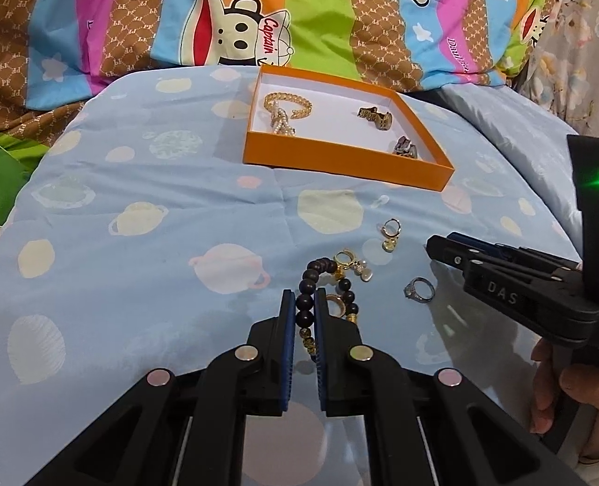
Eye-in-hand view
(1) Please give distance of the surface at (93, 196) from the surface at (88, 375).
Solution: About 14.0 cm, straight-line.
(2) From the camera's point of view, which is nearer: the surface at (97, 149) or the surface at (88, 375)?
Solution: The surface at (88, 375) is nearer the lens.
(3) Let me know the depth of the surface at (308, 201).
Solution: It's roughly 22.5 cm from the lens.
(4) which of the surface at (93, 196) and the surface at (524, 208) does the camera see from farther away
Solution: Farther: the surface at (524, 208)
